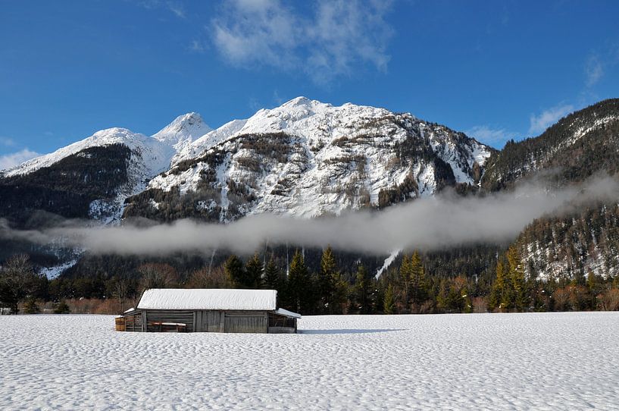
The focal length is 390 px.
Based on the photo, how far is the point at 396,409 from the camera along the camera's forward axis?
11133 mm

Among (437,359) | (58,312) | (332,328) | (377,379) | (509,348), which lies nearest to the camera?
(377,379)

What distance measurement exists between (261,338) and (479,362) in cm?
1736

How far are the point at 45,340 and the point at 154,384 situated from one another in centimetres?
1831

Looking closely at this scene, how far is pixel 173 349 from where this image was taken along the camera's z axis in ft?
79.1

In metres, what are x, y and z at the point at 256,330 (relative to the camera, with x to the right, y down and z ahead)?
(-5.05, 11.94, 37.16)

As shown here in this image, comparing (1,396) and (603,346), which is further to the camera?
(603,346)

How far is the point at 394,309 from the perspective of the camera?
251ft

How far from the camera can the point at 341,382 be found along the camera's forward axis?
15.0 m

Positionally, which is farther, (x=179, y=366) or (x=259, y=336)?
(x=259, y=336)

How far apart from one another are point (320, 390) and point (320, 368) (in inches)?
186

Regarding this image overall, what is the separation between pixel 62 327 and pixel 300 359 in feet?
95.4

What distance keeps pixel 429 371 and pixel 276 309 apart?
21893mm

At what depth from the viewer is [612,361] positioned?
2072 cm

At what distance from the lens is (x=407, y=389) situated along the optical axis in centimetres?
1391

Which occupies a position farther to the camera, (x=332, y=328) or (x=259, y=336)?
(x=332, y=328)

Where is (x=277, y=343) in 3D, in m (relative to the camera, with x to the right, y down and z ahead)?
(-2.30, 10.01, 28.25)

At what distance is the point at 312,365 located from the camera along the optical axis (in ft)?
63.3

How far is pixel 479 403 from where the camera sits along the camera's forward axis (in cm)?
1199

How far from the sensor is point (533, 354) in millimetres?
23312

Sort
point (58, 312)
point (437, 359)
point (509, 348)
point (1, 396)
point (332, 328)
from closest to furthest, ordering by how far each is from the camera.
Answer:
point (1, 396) → point (437, 359) → point (509, 348) → point (332, 328) → point (58, 312)

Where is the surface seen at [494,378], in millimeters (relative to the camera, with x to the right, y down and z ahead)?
(7669, 7150, 16188)

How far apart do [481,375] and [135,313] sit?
31.9 m
